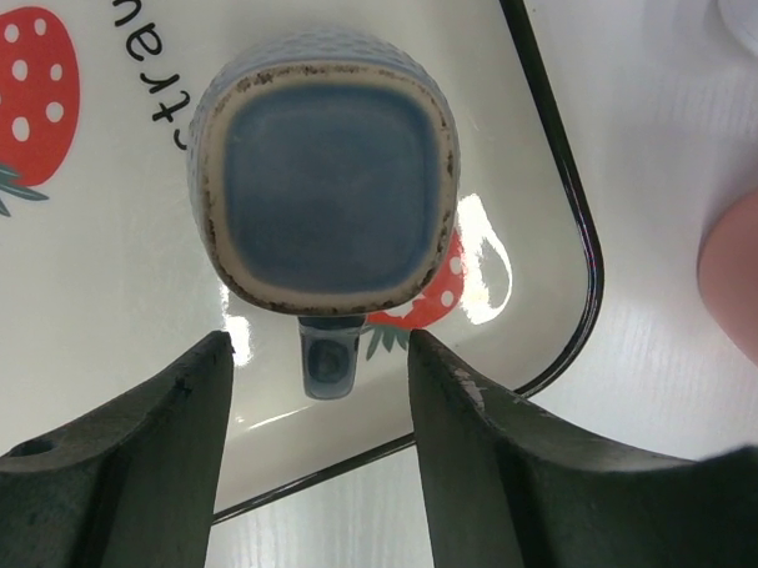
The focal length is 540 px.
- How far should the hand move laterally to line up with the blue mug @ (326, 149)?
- 2 millimetres to the right
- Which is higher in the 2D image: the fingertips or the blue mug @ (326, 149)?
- the blue mug @ (326, 149)
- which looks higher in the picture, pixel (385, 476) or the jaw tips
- the jaw tips
